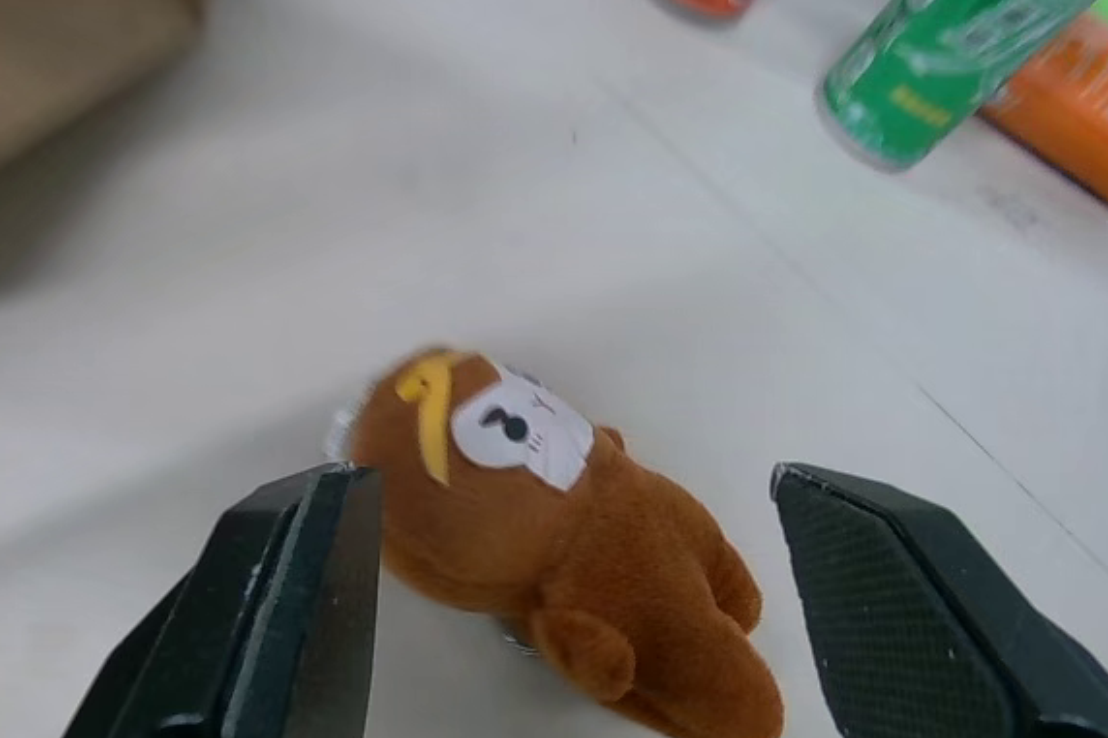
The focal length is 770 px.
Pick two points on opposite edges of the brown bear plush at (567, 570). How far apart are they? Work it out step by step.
Actual size ≈ 4.9 cm
Endpoints: (523, 643), (635, 462)
Apparent size = √((635 - 523)² + (643 - 462)²) = 213 px
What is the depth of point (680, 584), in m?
0.156
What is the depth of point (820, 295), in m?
0.272
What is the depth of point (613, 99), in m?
0.281
